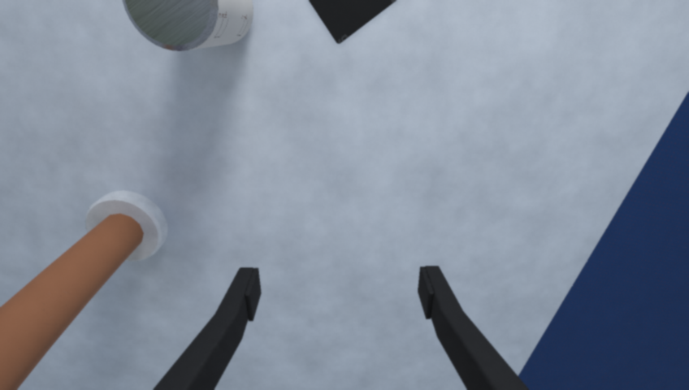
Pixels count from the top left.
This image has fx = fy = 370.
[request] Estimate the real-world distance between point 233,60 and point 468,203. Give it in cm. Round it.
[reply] 31 cm
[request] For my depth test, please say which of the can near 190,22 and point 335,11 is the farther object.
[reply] point 335,11
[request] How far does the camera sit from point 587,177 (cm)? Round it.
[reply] 44 cm
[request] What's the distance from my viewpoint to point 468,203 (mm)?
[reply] 454 mm
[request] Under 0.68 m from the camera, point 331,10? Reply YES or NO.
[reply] YES
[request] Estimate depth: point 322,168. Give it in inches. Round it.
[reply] 17 in
